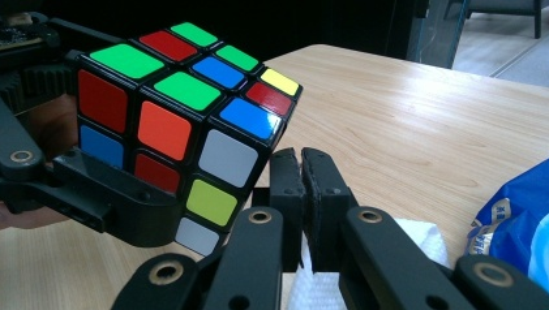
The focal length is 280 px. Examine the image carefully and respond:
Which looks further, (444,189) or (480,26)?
(480,26)

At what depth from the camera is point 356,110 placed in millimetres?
368

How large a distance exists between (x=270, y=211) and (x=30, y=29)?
0.131m

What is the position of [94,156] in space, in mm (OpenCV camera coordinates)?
(-58, 1, 91)

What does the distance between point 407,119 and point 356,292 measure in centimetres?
31.4

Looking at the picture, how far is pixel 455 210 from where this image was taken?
0.222 m

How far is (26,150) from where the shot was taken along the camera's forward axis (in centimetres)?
8.3

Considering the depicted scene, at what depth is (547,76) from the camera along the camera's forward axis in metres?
1.790

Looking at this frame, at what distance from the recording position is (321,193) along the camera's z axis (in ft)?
0.249

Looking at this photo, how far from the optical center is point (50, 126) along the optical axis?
144 mm

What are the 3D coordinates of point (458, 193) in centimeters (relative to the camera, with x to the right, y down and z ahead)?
(15.4, 3.2, 23.6)

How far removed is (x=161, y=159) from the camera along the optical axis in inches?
3.59

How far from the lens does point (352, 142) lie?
310mm

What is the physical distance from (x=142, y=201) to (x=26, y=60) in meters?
0.085

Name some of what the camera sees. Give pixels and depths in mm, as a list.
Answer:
- cube (188, 121): 84 mm
- white wipe (314, 288): 179 mm

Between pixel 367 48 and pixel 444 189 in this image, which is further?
pixel 367 48

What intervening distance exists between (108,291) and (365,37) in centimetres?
140.9
